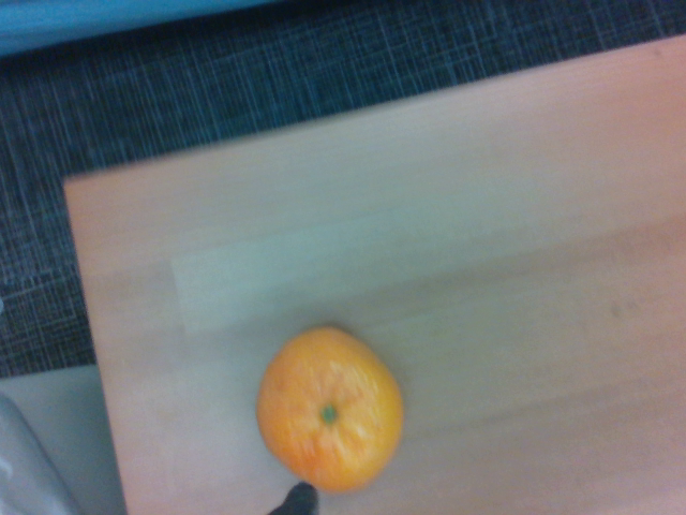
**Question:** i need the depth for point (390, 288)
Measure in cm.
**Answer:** around 25.1 centimetres

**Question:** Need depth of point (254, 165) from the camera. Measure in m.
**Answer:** around 0.253 metres

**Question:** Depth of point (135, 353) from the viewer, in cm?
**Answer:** around 24.8 centimetres

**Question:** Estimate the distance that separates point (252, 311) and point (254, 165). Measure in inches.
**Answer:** around 2.2 inches

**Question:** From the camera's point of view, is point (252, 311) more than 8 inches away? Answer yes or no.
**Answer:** yes

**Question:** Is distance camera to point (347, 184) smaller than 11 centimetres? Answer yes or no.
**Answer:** no

